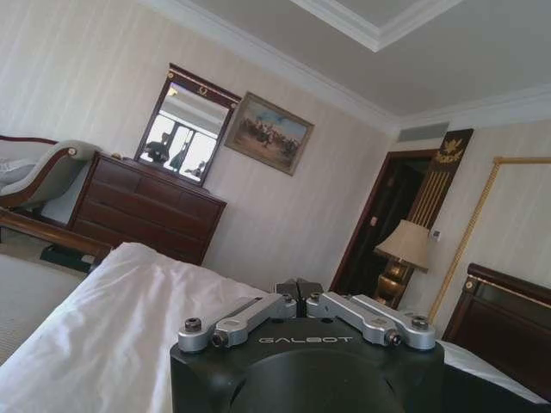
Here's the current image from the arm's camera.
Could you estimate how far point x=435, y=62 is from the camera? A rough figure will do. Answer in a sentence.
Seen from the camera, point x=435, y=62 lies at a depth of 2.5 meters.
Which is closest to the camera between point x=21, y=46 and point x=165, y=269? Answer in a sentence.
For point x=21, y=46 versus point x=165, y=269, closer to the camera is point x=165, y=269.
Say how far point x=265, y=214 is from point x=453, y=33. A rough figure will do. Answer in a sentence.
The 3D distance between point x=265, y=214 and point x=453, y=33 comes to 2.3 meters.
